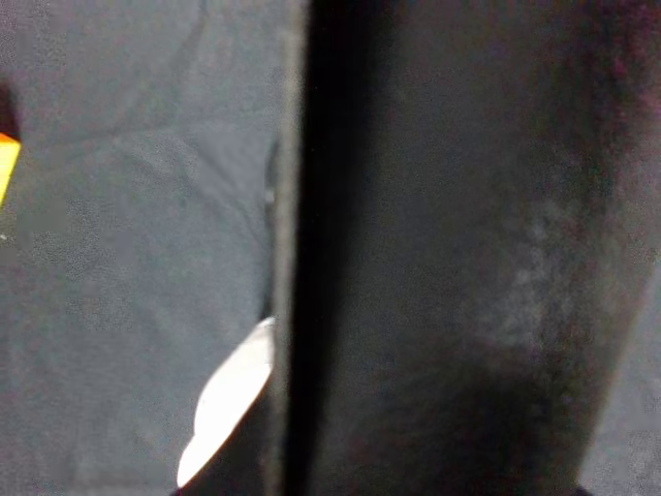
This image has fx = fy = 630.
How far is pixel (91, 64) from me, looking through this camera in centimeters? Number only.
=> 33.2
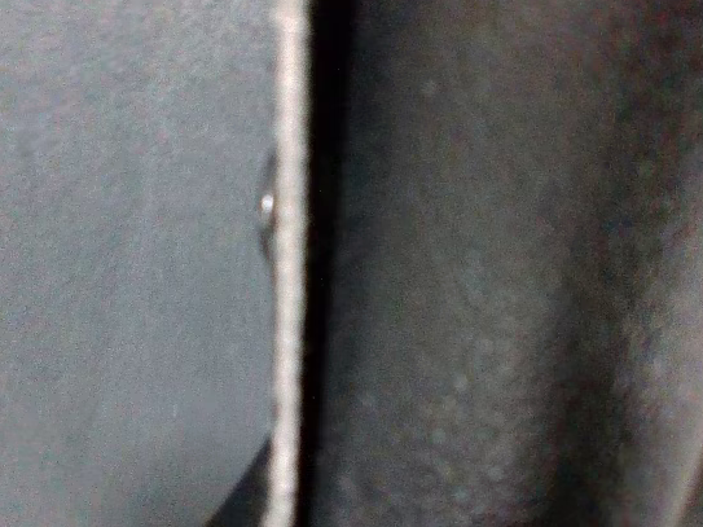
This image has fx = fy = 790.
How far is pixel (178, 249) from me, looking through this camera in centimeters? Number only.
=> 14.1
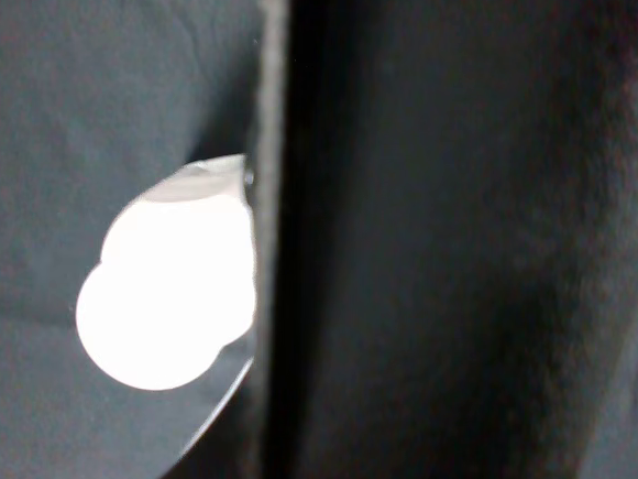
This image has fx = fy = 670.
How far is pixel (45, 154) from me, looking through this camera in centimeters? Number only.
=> 32.1
